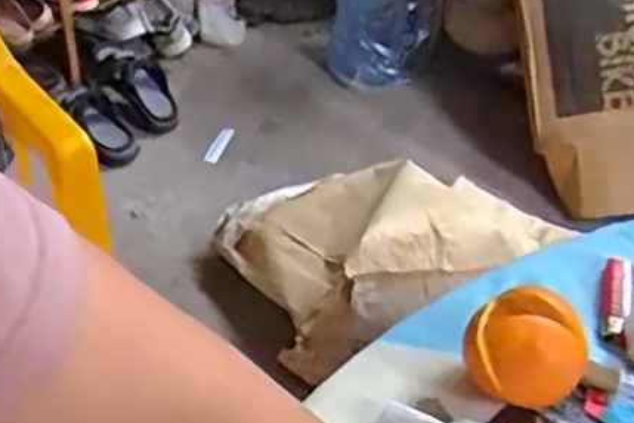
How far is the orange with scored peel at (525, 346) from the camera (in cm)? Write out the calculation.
Opposite edges: (462, 347), (588, 347)
Physical span ≈ 8.1 cm
Span in pixels = 588 - 462 = 126 px
Focal length ≈ 850 px
Distance = focal length × physical span / span in pixels = 850 × 8.1 / 126 = 54.6 cm
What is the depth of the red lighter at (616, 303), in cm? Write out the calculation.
Opposite edges: (618, 256), (613, 340)
Physical span ≈ 6.0 cm
Span in pixels = √((618 - 613)² + (340 - 256)²) = 84 px
Distance = focal length × physical span / span in pixels = 850 × 6.0 / 84 = 60.7 cm
